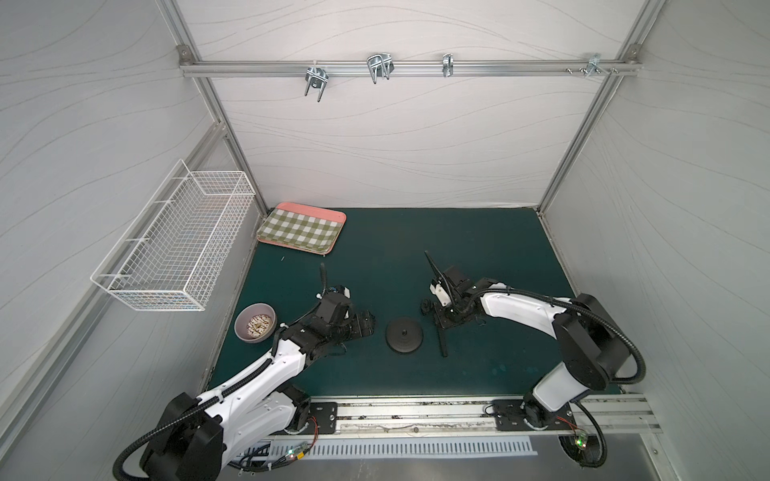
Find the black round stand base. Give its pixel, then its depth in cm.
(402, 335), 88.2 cm
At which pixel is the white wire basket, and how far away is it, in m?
(174, 251), 0.702 m
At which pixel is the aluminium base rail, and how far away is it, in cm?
(353, 420), 76.5 cm
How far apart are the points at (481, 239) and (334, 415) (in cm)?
77.6
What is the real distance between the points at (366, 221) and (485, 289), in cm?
65.5
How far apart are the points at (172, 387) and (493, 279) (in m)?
0.839
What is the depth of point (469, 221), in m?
1.218
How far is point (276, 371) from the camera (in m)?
0.519
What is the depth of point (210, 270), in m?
0.622
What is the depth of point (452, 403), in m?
0.790
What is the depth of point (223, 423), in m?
0.424
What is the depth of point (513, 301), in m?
0.580
